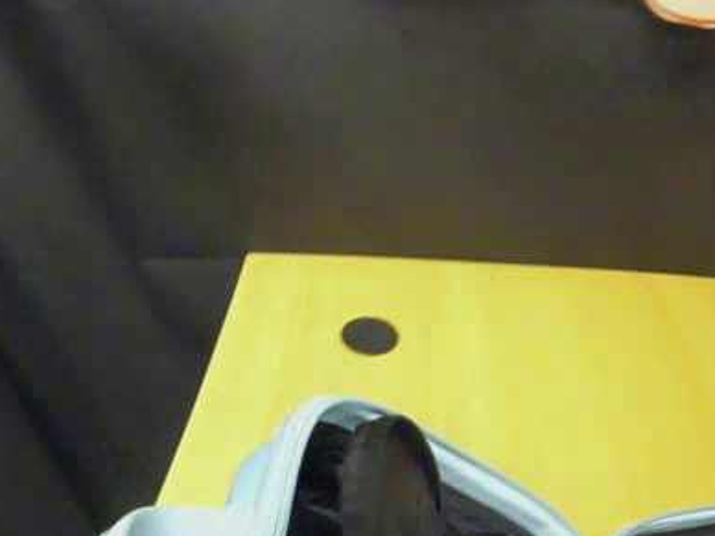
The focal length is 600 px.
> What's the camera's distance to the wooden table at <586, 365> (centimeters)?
The wooden table at <586, 365> sits about 49.5 centimeters away.
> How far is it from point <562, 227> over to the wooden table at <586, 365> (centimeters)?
~18.5 centimeters
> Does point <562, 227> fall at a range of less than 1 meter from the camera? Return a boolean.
true
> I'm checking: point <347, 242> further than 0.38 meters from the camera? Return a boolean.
true
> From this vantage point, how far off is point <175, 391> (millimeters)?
Looks like 752 millimeters.
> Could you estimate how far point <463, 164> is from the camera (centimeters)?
Roughly 57.5 centimeters.
